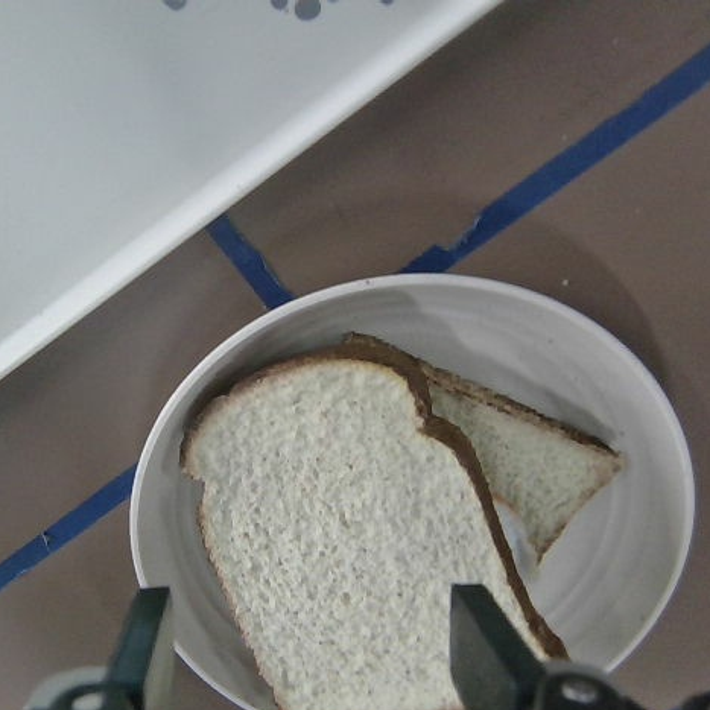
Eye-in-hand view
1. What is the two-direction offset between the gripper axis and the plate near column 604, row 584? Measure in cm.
Right: 12.0 centimeters and down: 3.7 centimeters
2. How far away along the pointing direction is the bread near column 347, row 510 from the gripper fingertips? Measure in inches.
3.2 inches
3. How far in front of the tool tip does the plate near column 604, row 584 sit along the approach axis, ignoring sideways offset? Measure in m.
0.105 meters
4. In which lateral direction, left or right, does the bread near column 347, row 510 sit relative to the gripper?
Right
